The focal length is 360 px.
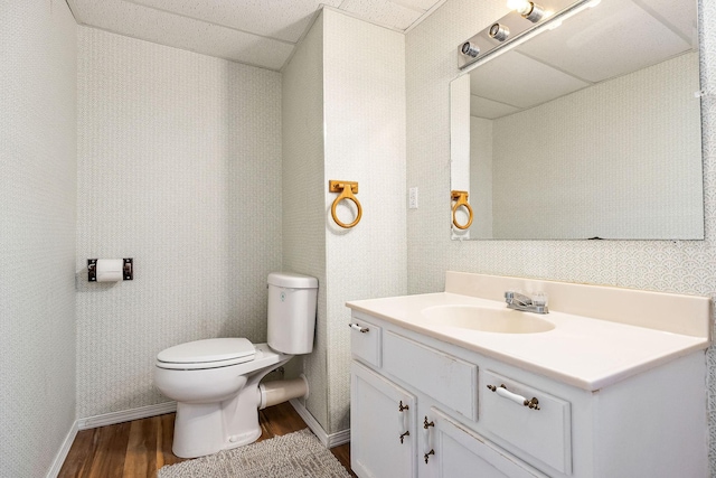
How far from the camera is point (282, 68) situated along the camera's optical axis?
2.45 m

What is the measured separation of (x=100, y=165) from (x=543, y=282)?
7.50ft

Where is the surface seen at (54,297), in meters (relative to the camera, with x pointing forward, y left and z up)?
(1.60, 1.34, -0.26)

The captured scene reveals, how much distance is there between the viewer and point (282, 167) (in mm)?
2475

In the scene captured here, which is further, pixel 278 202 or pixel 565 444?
pixel 278 202

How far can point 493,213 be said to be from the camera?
5.06 feet

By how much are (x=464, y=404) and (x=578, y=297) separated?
56 centimetres

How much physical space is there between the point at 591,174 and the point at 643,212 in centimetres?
20

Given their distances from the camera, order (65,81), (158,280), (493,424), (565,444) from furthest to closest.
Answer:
(158,280), (65,81), (493,424), (565,444)

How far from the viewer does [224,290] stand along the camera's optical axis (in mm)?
2309

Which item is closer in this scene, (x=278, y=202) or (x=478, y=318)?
(x=478, y=318)

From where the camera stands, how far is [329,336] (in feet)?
6.01

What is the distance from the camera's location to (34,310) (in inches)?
53.7

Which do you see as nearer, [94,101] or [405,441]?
[405,441]

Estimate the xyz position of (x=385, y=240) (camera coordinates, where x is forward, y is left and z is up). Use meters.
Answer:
(1.97, -0.15, -0.01)

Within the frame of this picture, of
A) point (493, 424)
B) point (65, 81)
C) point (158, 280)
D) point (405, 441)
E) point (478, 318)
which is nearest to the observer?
point (493, 424)

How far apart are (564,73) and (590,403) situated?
1133 millimetres

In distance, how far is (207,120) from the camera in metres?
2.28

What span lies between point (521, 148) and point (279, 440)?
1.78 metres

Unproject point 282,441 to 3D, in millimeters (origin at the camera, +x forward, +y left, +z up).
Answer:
(1838, 383, -1026)

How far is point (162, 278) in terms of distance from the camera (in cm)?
215

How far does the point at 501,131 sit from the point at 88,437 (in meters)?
2.51

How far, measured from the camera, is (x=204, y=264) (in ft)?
7.40
